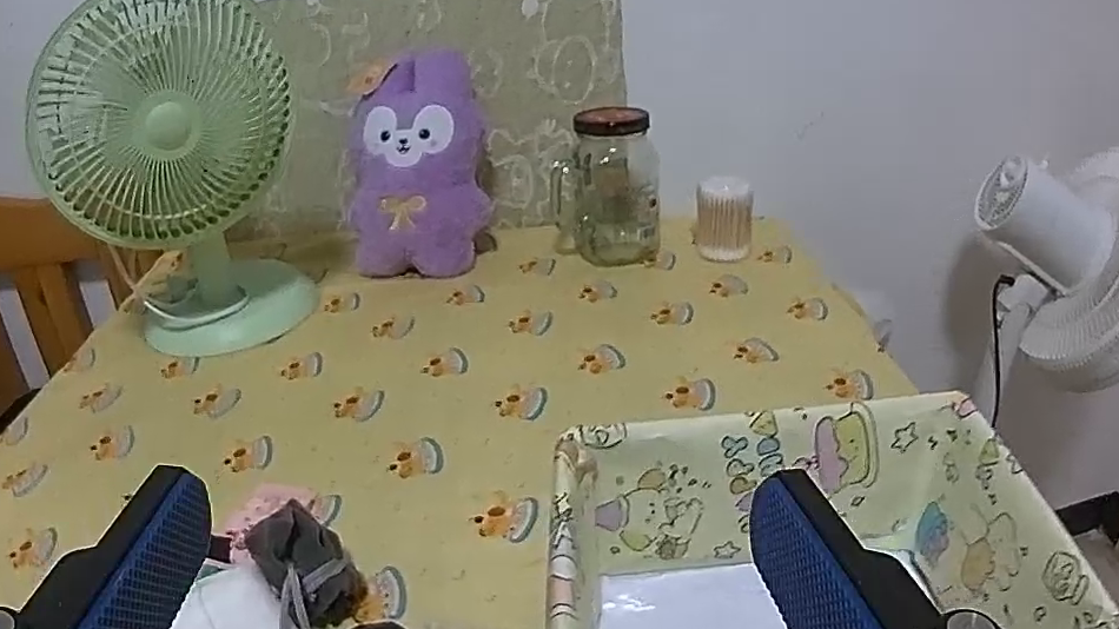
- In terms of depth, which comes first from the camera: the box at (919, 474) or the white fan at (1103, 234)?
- The box is closer.
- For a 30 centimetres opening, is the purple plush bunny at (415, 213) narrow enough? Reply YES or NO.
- YES.
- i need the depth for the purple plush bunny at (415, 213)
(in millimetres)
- Its depth is about 688 millimetres.
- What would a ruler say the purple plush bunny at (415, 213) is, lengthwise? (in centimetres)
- About 22.6 centimetres.
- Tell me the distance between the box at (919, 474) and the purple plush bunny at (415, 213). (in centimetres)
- ~50.3 centimetres
